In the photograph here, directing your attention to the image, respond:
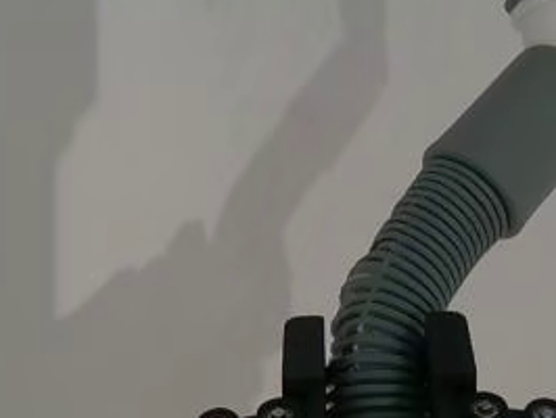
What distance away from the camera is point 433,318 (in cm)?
15.7

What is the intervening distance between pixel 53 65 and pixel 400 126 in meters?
0.12

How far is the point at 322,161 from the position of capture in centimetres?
25.6

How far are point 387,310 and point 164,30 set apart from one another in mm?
110

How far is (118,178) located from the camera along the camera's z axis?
0.22m

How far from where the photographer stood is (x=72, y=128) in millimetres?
212

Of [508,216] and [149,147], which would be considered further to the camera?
[149,147]

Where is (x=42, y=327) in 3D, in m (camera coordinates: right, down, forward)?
(-0.057, 0.029, 0.204)

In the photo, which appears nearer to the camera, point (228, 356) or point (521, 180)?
point (521, 180)

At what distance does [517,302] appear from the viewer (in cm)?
31.4

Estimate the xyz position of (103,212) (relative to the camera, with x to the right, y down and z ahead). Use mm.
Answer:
(-44, 1, 215)

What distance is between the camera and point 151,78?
8.88 inches

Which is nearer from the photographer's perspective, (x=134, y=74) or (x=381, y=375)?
(x=381, y=375)

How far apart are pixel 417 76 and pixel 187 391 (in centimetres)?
13.4

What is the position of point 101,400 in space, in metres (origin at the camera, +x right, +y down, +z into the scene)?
(-0.045, 0.049, 0.211)

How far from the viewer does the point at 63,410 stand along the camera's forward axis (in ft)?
0.67

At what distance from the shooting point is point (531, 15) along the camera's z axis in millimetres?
174

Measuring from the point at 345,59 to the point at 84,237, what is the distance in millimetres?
104

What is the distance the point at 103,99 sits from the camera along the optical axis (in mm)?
217

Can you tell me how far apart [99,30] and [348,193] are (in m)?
0.09

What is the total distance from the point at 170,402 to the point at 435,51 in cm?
15.4
